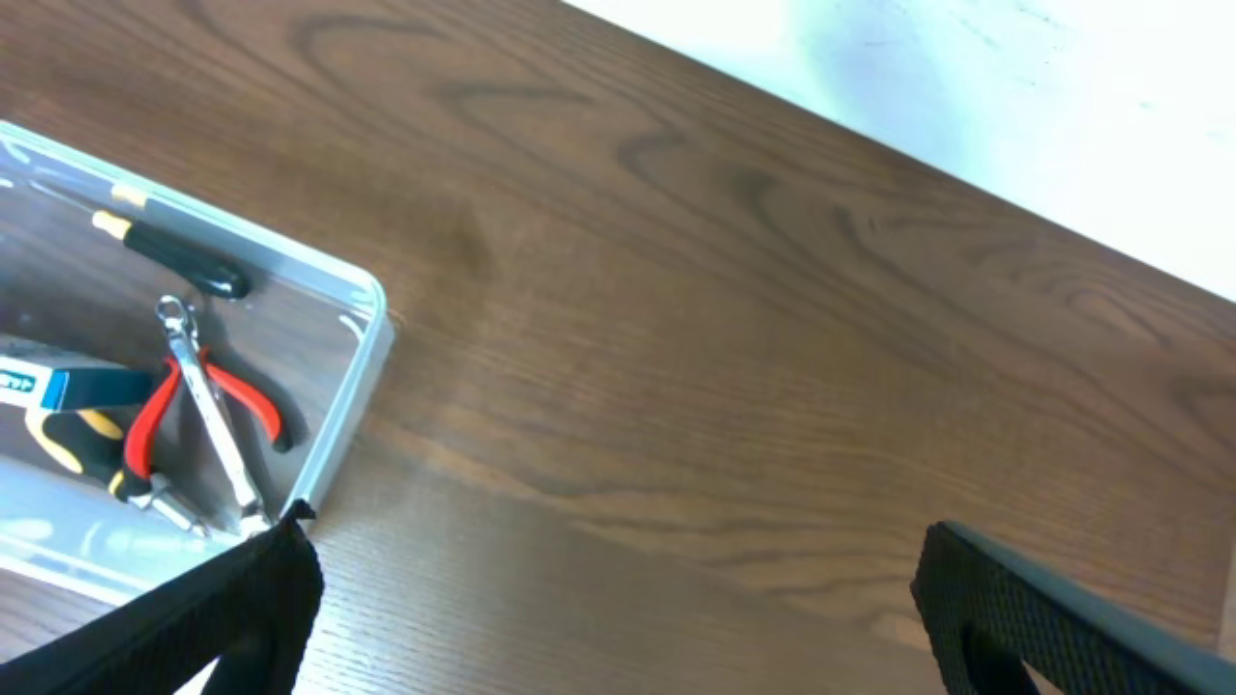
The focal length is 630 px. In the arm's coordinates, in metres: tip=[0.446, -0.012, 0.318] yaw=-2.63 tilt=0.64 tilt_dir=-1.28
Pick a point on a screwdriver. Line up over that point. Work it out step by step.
Screwdriver: pixel (80, 437)
Spot straight below the gripper: (532, 490)
Gap right in the image: about -0.257 m
Gap up in the image: about 0.028 m
Image right, in the arm's axes = (cos(yaw), sin(yaw)) = (cos(-2.63), sin(-2.63)) = (-0.872, -0.490)
Image up, in the arm's axes = (-sin(yaw), cos(yaw)) = (0.490, -0.872)
Move = gap right * image right + gap up * image up = -0.257 * (-0.872, -0.490) + 0.028 * (0.490, -0.872) = (0.238, 0.102) m
Target = tip + move = (0.446, -0.012) + (0.238, 0.102) = (0.684, 0.090) m
Length of the move = sqrt(0.238^2 + 0.102^2) = 0.259 m
Lined up before moving (within 0.02 m)? 0.259 >= 0.02, so no
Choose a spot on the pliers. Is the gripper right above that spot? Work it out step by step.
Pliers: pixel (190, 369)
Spot straight below the gripper: (532, 490)
Gap right in the image: about -0.211 m
Gap up in the image: about 0.071 m
Image right, in the arm's axes = (cos(yaw), sin(yaw)) = (cos(-2.63), sin(-2.63)) = (-0.872, -0.490)
Image up, in the arm's axes = (-sin(yaw), cos(yaw)) = (0.490, -0.872)
Move = gap right * image right + gap up * image up = -0.211 * (-0.872, -0.490) + 0.071 * (0.490, -0.872) = (0.219, 0.041) m
Target = tip + move = (0.446, -0.012) + (0.219, 0.041) = (0.665, 0.029) m
Length of the move = sqrt(0.219^2 + 0.041^2) = 0.223 m
Lined up (within 0.02 m)? 0.223 >= 0.02, so no
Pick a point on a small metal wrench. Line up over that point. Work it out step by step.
Small metal wrench: pixel (174, 311)
Spot straight below the gripper: (532, 490)
Gap right in the image: about -0.231 m
Gap up in the image: about 0.109 m
Image right, in the arm's axes = (cos(yaw), sin(yaw)) = (cos(-2.63), sin(-2.63)) = (-0.872, -0.490)
Image up, in the arm's axes = (-sin(yaw), cos(yaw)) = (0.490, -0.872)
Move = gap right * image right + gap up * image up = -0.231 * (-0.872, -0.490) + 0.109 * (0.490, -0.872) = (0.255, 0.018) m
Target = tip + move = (0.446, -0.012) + (0.255, 0.018) = (0.701, 0.006) m
Length of the move = sqrt(0.255^2 + 0.018^2) = 0.256 m
Lined up before moving (within 0.02 m)? 0.256 >= 0.02, so no
